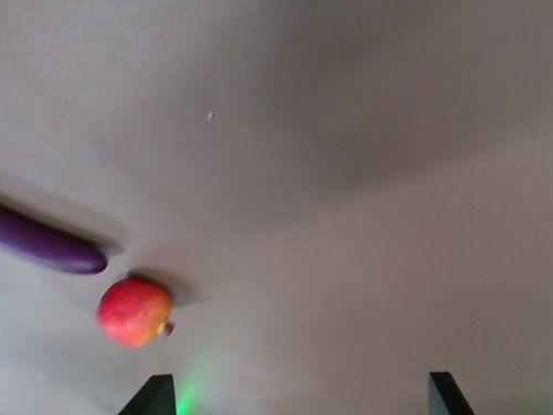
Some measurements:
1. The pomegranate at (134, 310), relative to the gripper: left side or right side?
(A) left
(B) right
A
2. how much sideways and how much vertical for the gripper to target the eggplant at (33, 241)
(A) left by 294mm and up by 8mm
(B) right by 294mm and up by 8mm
A
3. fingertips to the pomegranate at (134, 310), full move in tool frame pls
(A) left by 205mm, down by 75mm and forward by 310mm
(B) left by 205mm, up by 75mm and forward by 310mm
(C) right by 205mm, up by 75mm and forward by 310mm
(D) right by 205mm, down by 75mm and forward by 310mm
A
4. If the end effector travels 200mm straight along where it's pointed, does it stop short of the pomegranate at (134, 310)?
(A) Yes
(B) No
A
